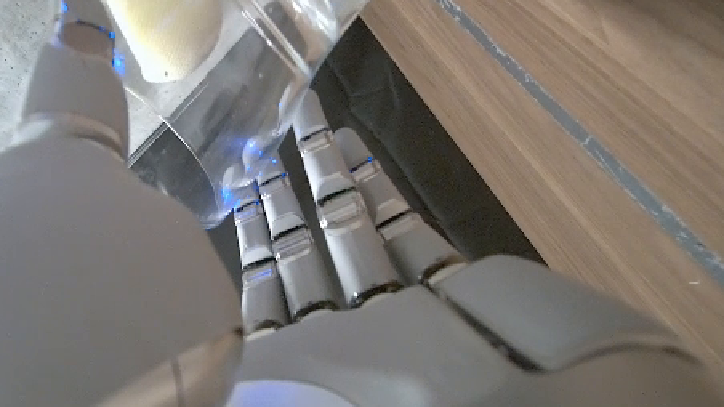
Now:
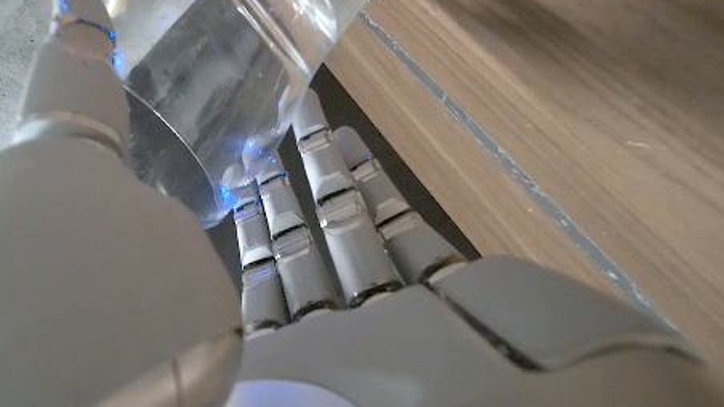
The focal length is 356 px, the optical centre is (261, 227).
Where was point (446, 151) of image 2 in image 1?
[570, 199]
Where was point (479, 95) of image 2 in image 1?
[648, 142]
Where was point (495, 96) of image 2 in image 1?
[676, 146]
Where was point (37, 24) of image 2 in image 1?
hidden
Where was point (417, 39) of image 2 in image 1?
[563, 72]
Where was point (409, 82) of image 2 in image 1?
[535, 119]
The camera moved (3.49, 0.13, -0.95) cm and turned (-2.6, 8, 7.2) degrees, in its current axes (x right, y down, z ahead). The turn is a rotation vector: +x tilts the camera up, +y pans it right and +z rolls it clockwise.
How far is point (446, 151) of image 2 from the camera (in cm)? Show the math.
In image 1: (570, 199)
Lens distortion: small
With the camera's turn undone = (570, 199) rotated by (2.6, -8, -7.2) degrees = (487, 154)
Disparity in x = 487 − 446 = 41 px
Pixels from centre = 487 − 261 = 226 px
Depth = (focal length × move right − pixels from centre × move ahead) / disparity = (356 × 3.49 − 226 × (-0.95)) / 41 = (1242.44 − (-214.7)) / 41 = 1457.14 / 41 = 35.5 cm
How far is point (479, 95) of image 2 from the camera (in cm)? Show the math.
In image 1: (648, 142)
Lens distortion: small, but non-square pixels can throw off triangulation
Estimated depth ≈ 23.0 cm
